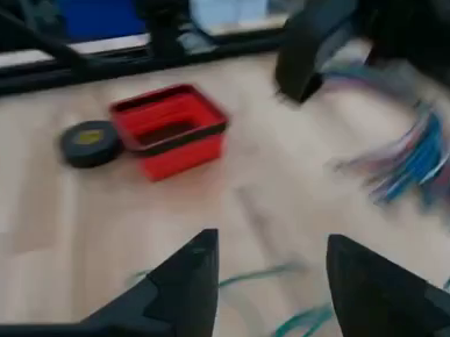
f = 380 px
the small black spool at column 92, row 147 offset from gripper (L/R) - 7 in left
the small black spool at column 92, row 147 distance along gripper axis - 13 in
